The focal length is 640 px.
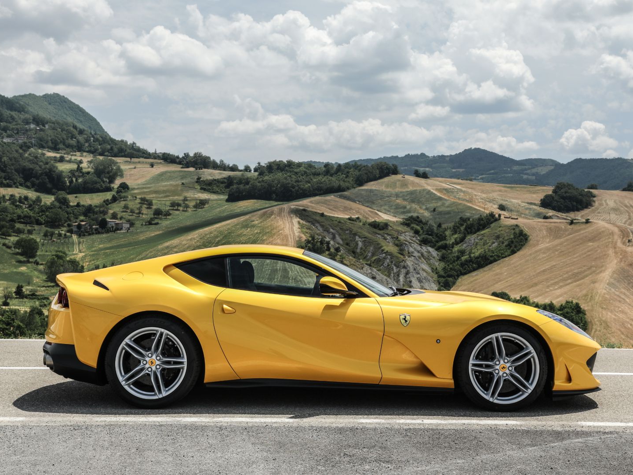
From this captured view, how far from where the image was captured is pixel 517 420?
493cm

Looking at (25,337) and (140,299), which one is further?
(25,337)

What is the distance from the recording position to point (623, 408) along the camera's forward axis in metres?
5.38

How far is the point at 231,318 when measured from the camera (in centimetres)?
518

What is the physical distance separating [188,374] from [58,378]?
2051 mm

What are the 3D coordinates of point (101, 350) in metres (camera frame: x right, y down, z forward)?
(-1.77, 0.93, 5.30)

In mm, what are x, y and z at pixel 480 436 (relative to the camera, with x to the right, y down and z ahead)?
(1158, 1404, 4488)

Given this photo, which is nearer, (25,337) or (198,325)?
(198,325)

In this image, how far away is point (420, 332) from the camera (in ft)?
16.9

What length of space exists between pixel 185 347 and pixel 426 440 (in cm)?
204

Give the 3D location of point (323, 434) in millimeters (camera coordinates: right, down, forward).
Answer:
(48, 1389, 4511)

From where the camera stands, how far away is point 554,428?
186 inches

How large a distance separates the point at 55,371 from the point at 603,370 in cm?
565

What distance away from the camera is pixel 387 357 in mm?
5127

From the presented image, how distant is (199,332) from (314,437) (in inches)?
53.0

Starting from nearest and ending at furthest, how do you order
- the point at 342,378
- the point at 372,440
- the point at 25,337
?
the point at 372,440 → the point at 342,378 → the point at 25,337

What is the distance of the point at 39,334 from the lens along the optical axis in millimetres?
10525

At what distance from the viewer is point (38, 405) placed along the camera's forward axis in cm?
538

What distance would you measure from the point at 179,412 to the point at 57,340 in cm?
122

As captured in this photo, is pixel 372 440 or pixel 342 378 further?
pixel 342 378

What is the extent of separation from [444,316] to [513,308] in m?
0.59

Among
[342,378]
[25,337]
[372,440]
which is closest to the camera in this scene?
[372,440]

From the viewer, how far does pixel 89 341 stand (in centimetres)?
528
